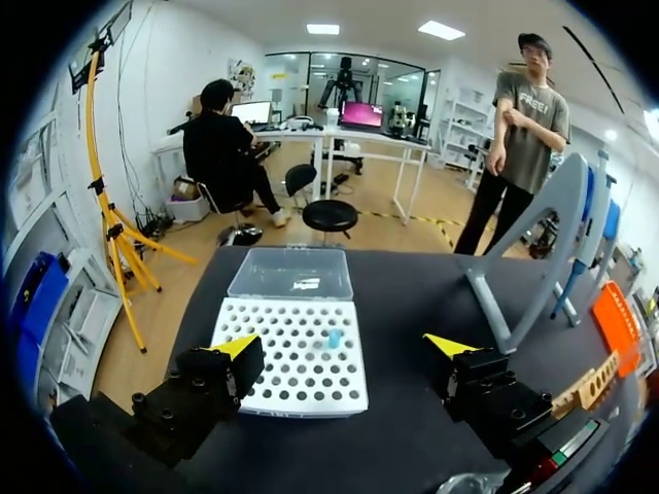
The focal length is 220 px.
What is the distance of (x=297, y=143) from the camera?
3.999 metres

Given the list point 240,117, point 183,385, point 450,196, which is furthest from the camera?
point 450,196

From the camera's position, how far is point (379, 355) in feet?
0.756

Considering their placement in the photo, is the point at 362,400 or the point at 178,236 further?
the point at 178,236

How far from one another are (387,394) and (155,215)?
2.445m

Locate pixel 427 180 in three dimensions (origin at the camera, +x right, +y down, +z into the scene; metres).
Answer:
(1.306, -1.148, 2.947)

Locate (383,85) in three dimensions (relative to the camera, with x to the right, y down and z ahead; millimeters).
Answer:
(1048, -4172, 4037)

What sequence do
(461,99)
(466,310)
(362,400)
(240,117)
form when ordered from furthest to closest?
(461,99), (240,117), (466,310), (362,400)

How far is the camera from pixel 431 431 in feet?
0.522

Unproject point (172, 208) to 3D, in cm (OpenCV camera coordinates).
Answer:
(-155.1, -45.3, 154.7)

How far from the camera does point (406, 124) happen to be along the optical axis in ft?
4.789

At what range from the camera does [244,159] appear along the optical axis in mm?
1146

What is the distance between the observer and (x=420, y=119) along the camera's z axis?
14.726 ft

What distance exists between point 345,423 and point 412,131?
595.6cm

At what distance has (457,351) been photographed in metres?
0.081

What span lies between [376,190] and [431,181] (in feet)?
3.726

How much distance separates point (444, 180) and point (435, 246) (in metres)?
2.009

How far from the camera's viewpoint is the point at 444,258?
14.67 inches

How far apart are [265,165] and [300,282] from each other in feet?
10.391

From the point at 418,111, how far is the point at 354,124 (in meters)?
4.159

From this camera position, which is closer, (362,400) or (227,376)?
(227,376)

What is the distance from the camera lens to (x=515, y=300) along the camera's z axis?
0.305m
